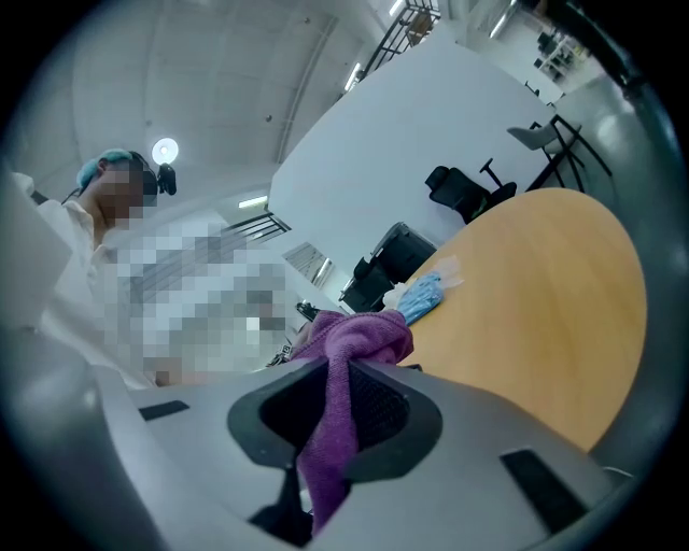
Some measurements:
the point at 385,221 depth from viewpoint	2.25m
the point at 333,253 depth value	3.09m
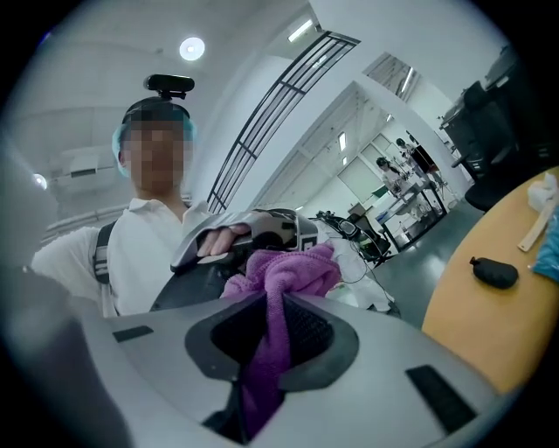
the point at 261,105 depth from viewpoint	2.06m
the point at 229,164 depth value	2.77m
